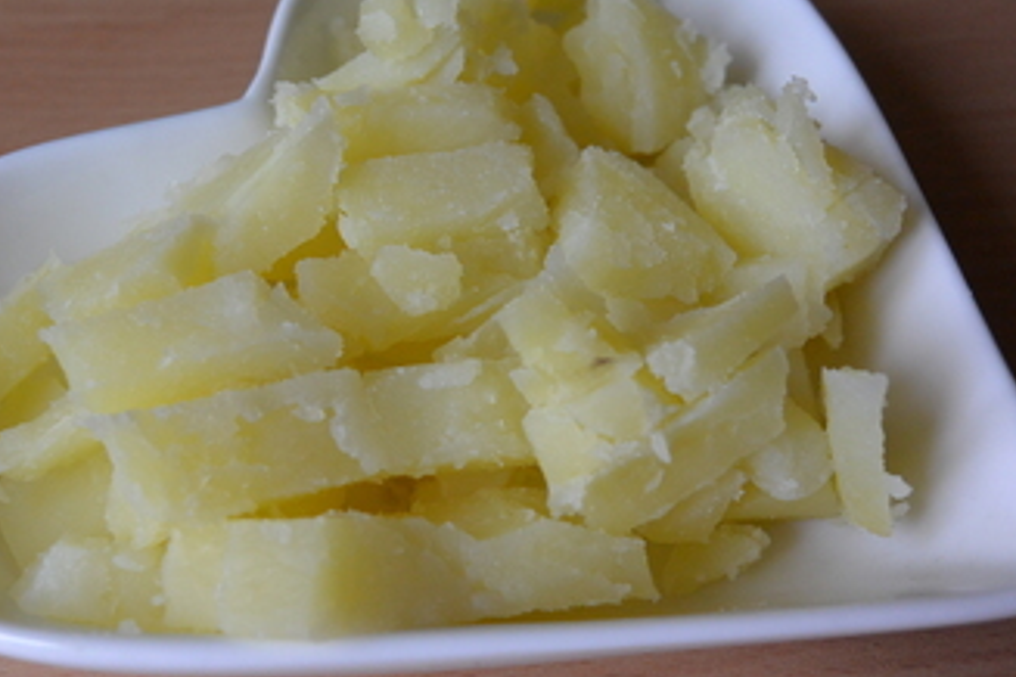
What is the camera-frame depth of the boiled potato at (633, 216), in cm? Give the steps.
Edge pixels: (574, 166), (713, 290)
Real size across the line of sight ≈ 3.3 cm
Apparent size = √((713 − 574)² + (290 − 166)²) = 186 px
Focal length ≈ 1400 px
Depth = focal length × real size / apparent size = 1400 × 3.3 / 186 = 24.8 cm
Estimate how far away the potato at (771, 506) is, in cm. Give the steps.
Edge pixels: (727, 512), (840, 502)
Real size across the line of sight ≈ 2.0 cm
Apparent size = √((840 − 727)² + (512 − 502)²) = 113 px
Depth = focal length × real size / apparent size = 1400 × 2.0 / 113 = 24.8 cm
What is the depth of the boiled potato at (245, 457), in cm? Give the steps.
Edge pixels: (93, 433), (361, 378)
Real size across the line of sight ≈ 4.5 cm
Apparent size = √((361 − 93)² + (433 − 378)²) = 274 px
Depth = focal length × real size / apparent size = 1400 × 4.5 / 274 = 23.0 cm
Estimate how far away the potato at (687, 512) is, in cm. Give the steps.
Edge pixels: (643, 538), (744, 473)
Real size across the line of sight ≈ 2.0 cm
Apparent size = √((744 − 643)² + (538 − 473)²) = 120 px
Depth = focal length × real size / apparent size = 1400 × 2.0 / 120 = 23.3 cm
